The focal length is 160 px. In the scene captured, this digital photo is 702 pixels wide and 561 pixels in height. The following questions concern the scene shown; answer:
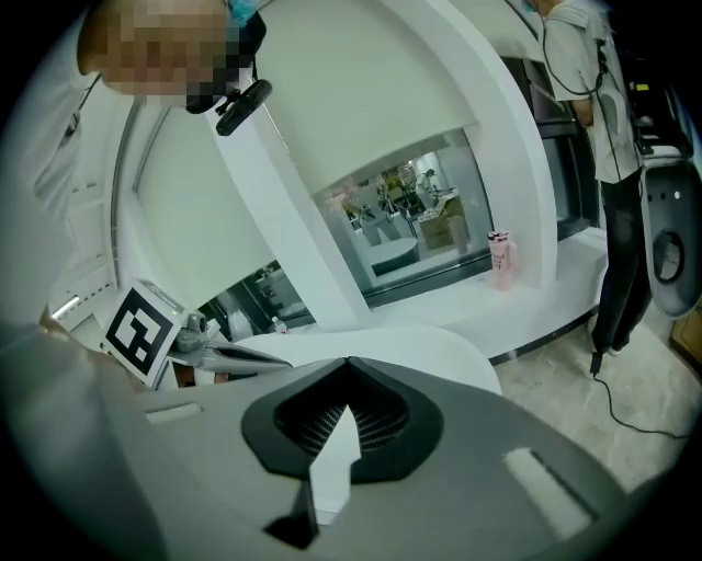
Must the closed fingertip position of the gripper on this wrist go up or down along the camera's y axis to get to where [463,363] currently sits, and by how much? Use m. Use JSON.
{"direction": "down", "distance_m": 0.191}

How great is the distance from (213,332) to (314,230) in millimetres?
1137

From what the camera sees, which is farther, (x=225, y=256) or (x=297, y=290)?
(x=225, y=256)

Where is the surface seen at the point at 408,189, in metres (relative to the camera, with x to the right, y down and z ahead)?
(0.315, -0.495, 0.789)

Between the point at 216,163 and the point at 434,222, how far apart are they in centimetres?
131.2

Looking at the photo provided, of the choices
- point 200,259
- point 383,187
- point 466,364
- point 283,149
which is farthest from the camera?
point 200,259

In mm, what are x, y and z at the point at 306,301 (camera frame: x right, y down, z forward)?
(-202, 96, 758)

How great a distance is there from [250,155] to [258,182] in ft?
0.427

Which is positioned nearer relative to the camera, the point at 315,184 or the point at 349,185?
the point at 315,184

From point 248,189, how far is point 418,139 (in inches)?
28.47

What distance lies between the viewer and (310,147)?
589 mm

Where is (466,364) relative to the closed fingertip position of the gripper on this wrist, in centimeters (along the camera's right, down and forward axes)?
(34.8, 18.9, 28.7)

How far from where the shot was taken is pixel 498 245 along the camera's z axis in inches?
21.01

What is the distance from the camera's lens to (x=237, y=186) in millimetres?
582

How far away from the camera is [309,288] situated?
73.0 centimetres

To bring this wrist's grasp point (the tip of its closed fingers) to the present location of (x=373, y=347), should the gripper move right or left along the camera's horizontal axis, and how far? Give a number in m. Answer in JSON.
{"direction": "right", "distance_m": 0.110}

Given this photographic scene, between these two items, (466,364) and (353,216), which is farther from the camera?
(353,216)

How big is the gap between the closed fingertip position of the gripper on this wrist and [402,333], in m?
0.587

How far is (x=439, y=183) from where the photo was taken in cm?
73.6

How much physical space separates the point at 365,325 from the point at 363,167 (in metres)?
0.730

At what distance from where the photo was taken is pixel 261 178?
0.560 meters

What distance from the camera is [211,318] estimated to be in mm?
1496

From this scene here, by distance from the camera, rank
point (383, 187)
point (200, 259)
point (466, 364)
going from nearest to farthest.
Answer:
point (466, 364) < point (383, 187) < point (200, 259)

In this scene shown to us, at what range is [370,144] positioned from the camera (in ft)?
1.797

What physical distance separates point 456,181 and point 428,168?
169 mm

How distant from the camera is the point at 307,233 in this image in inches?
24.65

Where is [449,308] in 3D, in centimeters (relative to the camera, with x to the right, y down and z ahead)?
(47.8, 13.0, 72.0)
